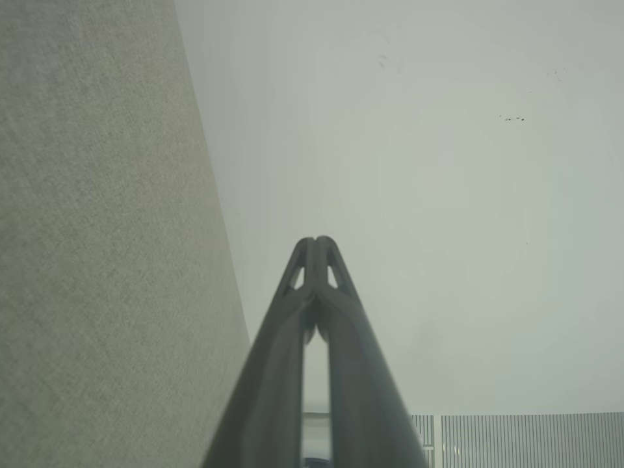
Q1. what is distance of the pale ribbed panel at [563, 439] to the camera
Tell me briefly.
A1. The estimated depth of the pale ribbed panel at [563, 439] from the camera is 100 centimetres.

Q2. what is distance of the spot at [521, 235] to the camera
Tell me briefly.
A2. The estimated depth of the spot at [521, 235] from the camera is 72 centimetres.

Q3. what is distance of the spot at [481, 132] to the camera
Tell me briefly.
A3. The estimated depth of the spot at [481, 132] from the camera is 59 centimetres.

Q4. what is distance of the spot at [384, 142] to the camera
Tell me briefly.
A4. The estimated depth of the spot at [384, 142] from the camera is 60 centimetres.

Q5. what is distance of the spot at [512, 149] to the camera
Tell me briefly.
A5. The estimated depth of the spot at [512, 149] from the camera is 60 centimetres.

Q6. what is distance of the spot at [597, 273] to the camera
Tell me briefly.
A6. The estimated depth of the spot at [597, 273] from the camera is 70 centimetres.

